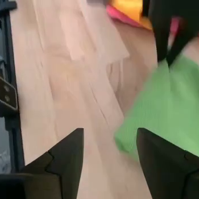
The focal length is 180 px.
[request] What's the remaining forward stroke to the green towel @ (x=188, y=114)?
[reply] Approx. 11.8 centimetres.
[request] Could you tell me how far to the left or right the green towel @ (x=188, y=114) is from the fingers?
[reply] Right by 10.7 centimetres.
